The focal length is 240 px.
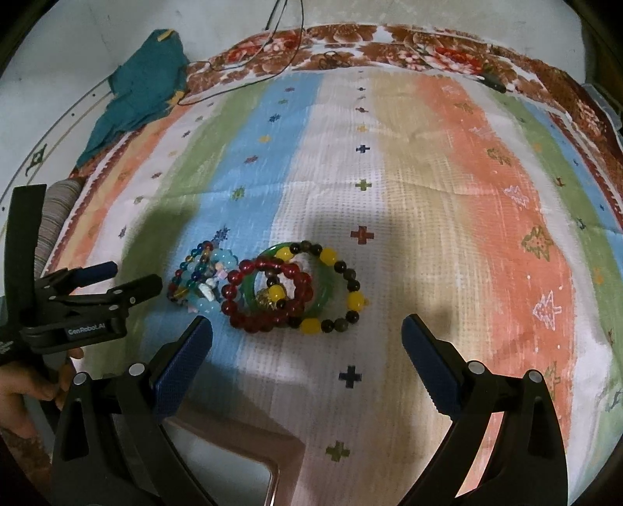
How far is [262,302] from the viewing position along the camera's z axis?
184 mm

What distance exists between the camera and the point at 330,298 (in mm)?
178

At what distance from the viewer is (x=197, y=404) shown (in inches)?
5.93

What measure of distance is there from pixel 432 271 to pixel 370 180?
11.0 centimetres

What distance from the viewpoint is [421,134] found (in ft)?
0.86

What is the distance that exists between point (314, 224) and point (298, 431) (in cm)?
17.2

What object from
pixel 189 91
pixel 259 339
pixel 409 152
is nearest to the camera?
pixel 259 339

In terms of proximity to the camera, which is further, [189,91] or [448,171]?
[189,91]

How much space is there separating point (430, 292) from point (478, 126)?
297 millimetres

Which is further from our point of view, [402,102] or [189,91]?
[189,91]

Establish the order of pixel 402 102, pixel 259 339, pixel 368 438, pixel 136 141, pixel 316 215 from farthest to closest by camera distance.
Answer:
pixel 136 141 > pixel 402 102 > pixel 316 215 > pixel 259 339 > pixel 368 438

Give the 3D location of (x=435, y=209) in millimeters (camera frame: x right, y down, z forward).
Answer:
(115, -42, 198)

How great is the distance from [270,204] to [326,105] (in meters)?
0.22

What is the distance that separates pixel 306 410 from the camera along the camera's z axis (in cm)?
14.1

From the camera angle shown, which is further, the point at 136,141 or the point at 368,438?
the point at 136,141

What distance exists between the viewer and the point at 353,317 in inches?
6.38

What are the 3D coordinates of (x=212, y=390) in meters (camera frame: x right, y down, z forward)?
(-0.079, 0.109, 0.157)

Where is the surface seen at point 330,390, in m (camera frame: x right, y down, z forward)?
(0.013, 0.093, 0.145)

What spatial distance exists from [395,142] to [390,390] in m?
0.26

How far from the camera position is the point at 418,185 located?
215mm

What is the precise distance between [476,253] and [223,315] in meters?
0.22

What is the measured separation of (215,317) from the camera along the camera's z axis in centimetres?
18.9

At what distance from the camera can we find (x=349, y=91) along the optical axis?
354mm
